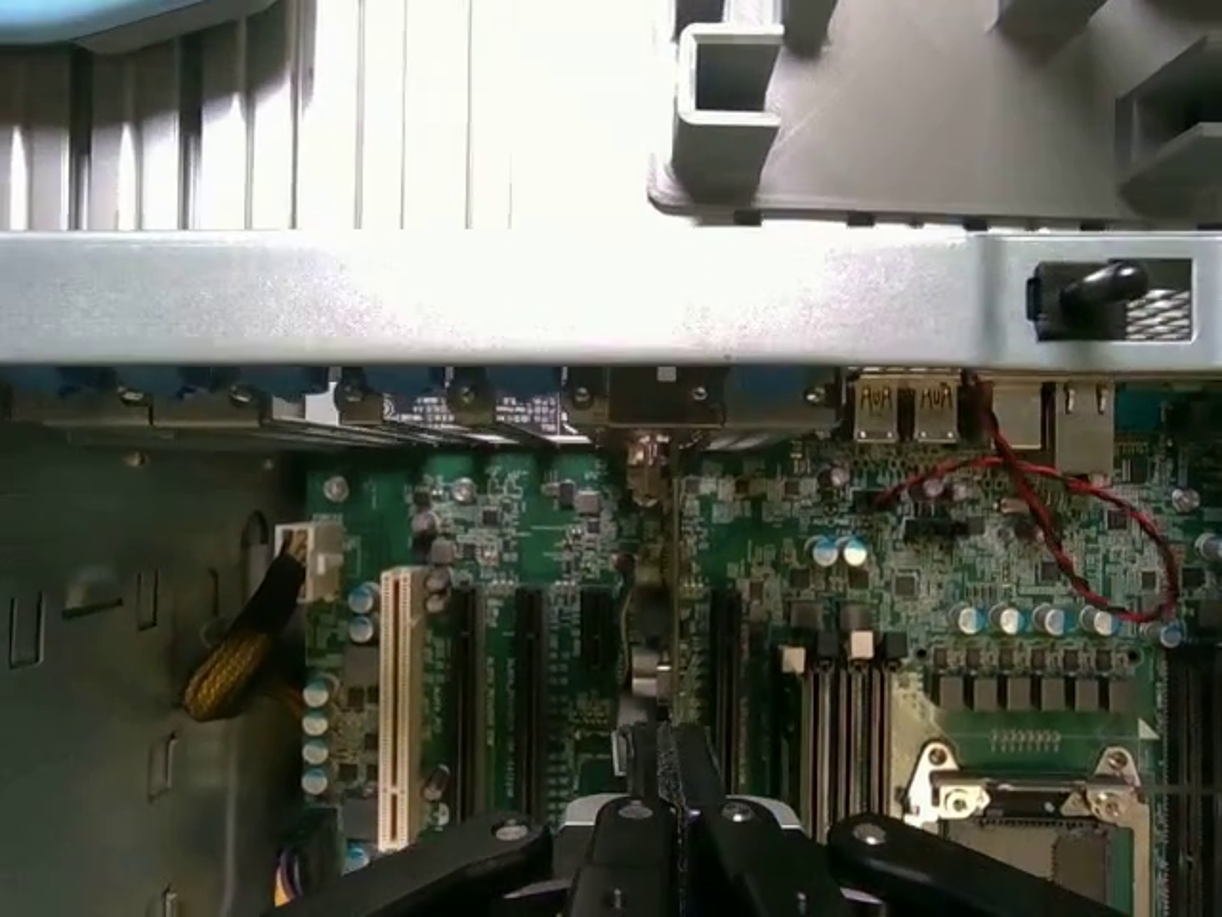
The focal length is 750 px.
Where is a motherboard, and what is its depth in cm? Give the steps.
Location: (871, 631)
Edges: (305, 627), (1175, 659)
Apparent span = √((1175 - 305)² + (659 - 627)²) = 871 px
Physical span ≈ 27.7 cm
Distance = focal length × physical span / apparent span = 750 × 27.7 / 871 = 23.9 cm
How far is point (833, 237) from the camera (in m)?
0.090
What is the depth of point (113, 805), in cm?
16.7
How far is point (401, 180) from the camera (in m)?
0.261
